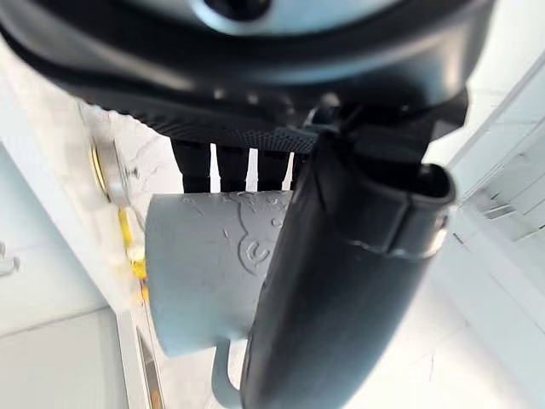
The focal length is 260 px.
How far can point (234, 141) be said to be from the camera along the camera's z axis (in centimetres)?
8.6

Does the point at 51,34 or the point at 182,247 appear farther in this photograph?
the point at 182,247

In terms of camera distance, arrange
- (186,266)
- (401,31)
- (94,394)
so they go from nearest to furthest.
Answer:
1. (401,31)
2. (186,266)
3. (94,394)

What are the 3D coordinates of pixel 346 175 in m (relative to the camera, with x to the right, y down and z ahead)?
(0.011, -0.007, 0.047)

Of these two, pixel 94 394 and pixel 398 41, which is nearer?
pixel 398 41

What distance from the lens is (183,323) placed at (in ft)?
0.311

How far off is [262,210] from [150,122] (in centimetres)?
5.5

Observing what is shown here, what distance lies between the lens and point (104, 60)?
4.5 centimetres

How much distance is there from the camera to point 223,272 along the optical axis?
99 millimetres

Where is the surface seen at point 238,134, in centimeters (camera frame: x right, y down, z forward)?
(-1.3, -2.3, 7.4)

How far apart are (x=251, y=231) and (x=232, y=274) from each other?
18 mm

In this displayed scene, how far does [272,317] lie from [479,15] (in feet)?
0.226

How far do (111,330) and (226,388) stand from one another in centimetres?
88.5

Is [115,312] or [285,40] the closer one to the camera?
[285,40]

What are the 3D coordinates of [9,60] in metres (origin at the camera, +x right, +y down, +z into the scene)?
(-0.382, -0.214, 0.349)

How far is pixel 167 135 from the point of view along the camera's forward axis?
7.9cm

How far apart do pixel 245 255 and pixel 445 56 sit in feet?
0.275

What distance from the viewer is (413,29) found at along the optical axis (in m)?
0.038

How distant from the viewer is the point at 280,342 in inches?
2.48

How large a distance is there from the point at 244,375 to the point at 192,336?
0.090 ft

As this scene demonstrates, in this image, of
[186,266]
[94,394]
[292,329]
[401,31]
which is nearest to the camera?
[401,31]

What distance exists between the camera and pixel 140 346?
29.53 inches

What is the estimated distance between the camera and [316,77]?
0.146 ft
